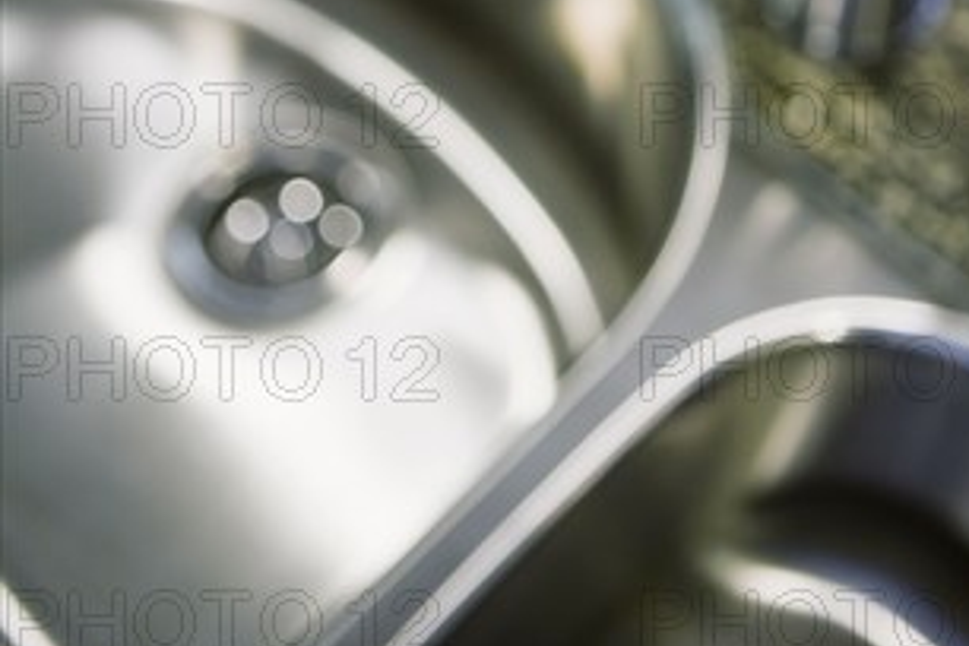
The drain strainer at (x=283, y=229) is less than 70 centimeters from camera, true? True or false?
false

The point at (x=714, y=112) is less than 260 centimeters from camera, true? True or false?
true

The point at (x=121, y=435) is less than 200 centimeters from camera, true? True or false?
true

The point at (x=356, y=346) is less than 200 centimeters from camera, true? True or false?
true

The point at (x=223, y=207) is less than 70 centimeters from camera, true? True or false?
false

